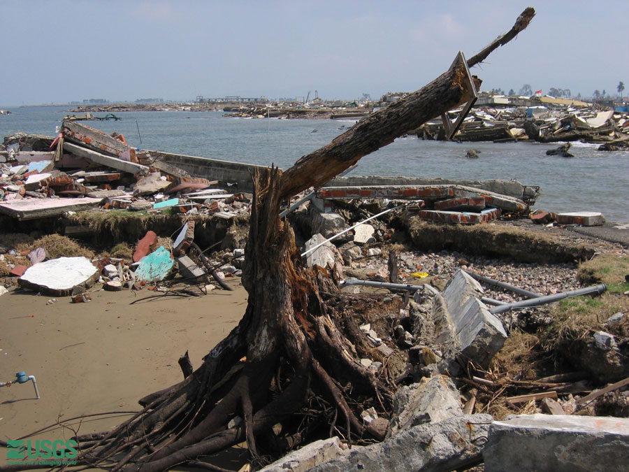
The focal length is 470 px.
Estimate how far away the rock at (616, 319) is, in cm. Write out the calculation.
Edge pixels: (607, 324), (623, 313)
Actual size ≈ 17.5 cm
Size in pixels = √((623 − 607)² + (324 − 313)²) = 19 px
Distance = focal length × actual size ÷ size in pixels = 470 × 17.5 ÷ 19 = 432.9 cm
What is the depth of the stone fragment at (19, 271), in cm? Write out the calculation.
Edge pixels: (10, 273), (27, 266)
Actual size ≈ 33.8 cm
Size in pixels = √((27 − 10)² + (273 − 266)²) = 18 px
Distance = focal length × actual size ÷ size in pixels = 470 × 33.8 ÷ 18 = 882.6 cm
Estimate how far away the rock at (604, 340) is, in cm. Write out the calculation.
Edge pixels: (593, 340), (615, 340)
Actual size ≈ 18.2 cm
Size in pixels = 615 − 593 = 22 px
Distance = focal length × actual size ÷ size in pixels = 470 × 18.2 ÷ 22 = 388.8 cm
